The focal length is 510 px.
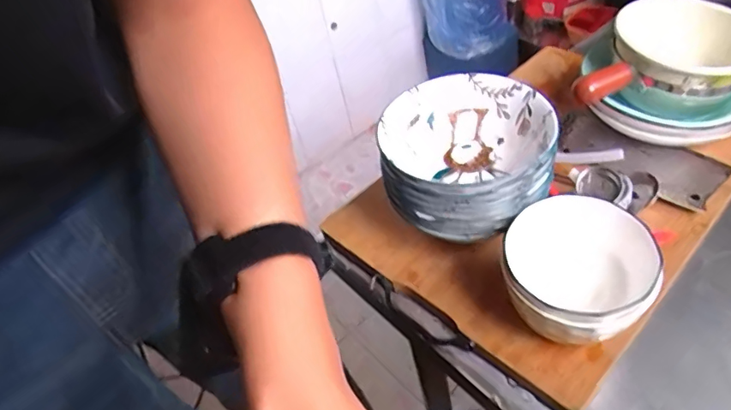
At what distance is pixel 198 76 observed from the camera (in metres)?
0.300

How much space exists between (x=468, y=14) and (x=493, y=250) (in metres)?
1.300

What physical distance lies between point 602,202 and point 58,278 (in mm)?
434

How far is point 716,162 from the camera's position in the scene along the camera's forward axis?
508mm

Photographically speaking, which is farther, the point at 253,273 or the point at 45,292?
the point at 45,292

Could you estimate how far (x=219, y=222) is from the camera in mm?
277

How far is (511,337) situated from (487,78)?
24.5cm

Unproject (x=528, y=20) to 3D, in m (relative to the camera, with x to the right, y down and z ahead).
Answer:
(0.613, -0.692, 1.859)

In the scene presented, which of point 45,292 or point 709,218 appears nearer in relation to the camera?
point 45,292

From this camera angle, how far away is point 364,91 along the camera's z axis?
1.688m

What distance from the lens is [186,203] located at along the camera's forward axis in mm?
298

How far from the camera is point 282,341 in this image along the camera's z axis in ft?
0.819

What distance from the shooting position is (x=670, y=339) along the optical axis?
1.457 feet

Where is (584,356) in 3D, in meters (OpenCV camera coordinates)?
(0.177, 0.122, 0.390)

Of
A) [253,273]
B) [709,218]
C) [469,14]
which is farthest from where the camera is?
[469,14]

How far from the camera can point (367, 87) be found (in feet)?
5.548

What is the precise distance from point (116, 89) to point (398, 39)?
1.500m

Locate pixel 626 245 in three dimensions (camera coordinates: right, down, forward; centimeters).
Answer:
(21.4, 3.3, 39.5)

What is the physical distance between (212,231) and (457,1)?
148.6 cm

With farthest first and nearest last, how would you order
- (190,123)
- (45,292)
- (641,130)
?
(641,130) → (45,292) → (190,123)

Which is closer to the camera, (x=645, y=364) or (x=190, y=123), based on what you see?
(x=190, y=123)

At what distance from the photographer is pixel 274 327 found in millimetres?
252

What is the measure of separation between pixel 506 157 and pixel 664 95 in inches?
7.56
